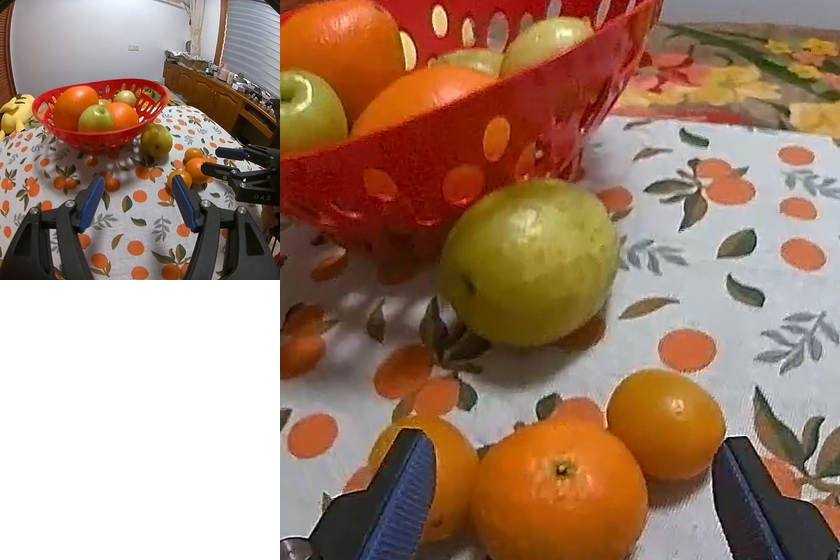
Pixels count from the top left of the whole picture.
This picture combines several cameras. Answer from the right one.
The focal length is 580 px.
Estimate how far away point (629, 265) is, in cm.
24.7
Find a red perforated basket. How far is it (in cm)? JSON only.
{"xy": [400, 177], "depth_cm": 18.5}
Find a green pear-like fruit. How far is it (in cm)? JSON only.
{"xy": [527, 261], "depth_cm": 18.4}
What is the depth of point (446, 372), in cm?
21.2
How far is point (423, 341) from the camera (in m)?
0.228
